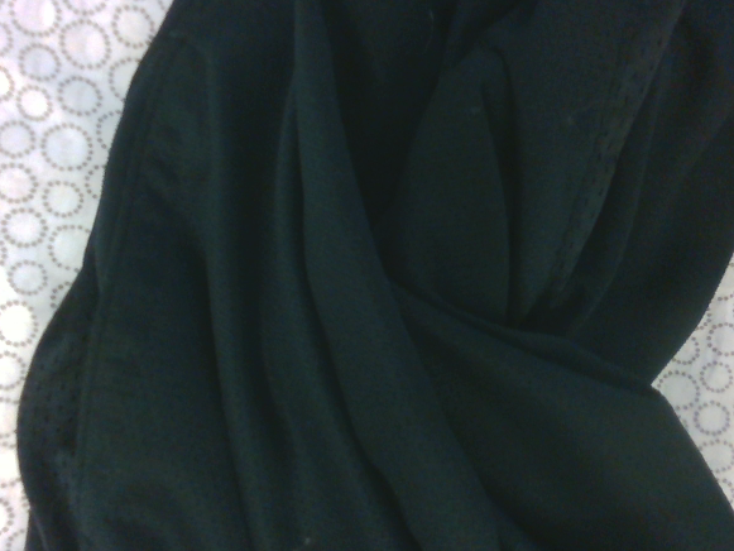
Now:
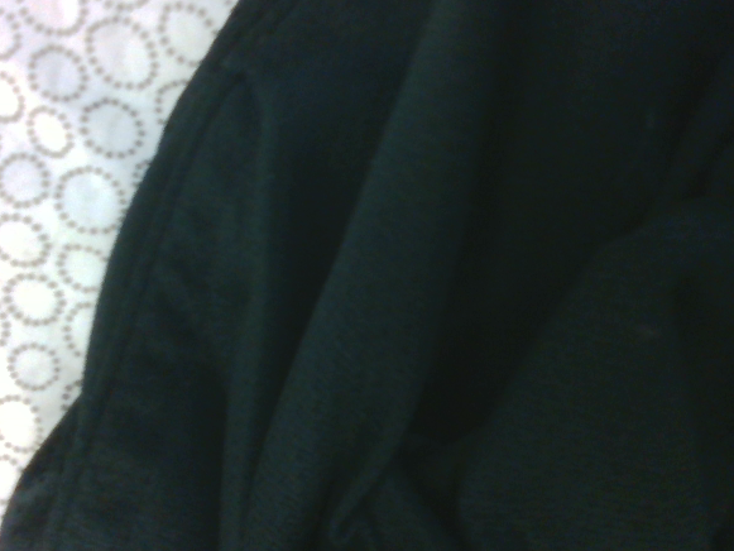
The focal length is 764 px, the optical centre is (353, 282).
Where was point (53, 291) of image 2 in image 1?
[39, 219]
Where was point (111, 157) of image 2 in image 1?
[80, 115]
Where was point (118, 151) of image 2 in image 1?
[84, 110]
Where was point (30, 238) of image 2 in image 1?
[23, 179]
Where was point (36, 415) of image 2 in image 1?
[31, 313]
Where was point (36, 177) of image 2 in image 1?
[25, 136]
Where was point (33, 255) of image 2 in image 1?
[24, 193]
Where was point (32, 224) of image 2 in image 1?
[24, 168]
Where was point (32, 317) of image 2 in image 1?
[23, 241]
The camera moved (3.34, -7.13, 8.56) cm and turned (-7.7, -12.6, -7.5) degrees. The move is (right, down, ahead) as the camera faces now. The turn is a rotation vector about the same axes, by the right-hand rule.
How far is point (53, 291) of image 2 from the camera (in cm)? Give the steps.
Match in image 1: (39, 219)
Lens distortion: small
With the camera's turn undone = (39, 219) rotated by (7.7, 12.6, 7.5) degrees = (234, 92)
Parallax in y = 92 - 291 = -199 px
Pixels from centre = 92 - 282 = -190 px
Depth = (focal length × move down - pixels from centre × move ahead) / parallax = (764 × (-7.13) - (-190) × 8.56) / (-199) = (-5447.32 - (-1626.4)) / (-199) = -3820.92 / (-199) = 19.2 cm
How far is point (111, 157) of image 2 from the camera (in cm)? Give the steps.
Match in image 1: (80, 115)
Lens distortion: small
With the camera's turn undone = (80, 115) rotated by (7.7, 12.6, 7.5) degrees = (281, -9)
Parallax in x = 281 - 111 = 170 px
Pixels from centre = 281 - 353 = -72 px
Depth = (focal length × move right - pixels from centre × move ahead) / parallax = (764 × 3.34 - (-72) × 8.56) / 170 = (2551.76 - (-616.32)) / 170 = 3168.08 / 170 = 18.6 cm
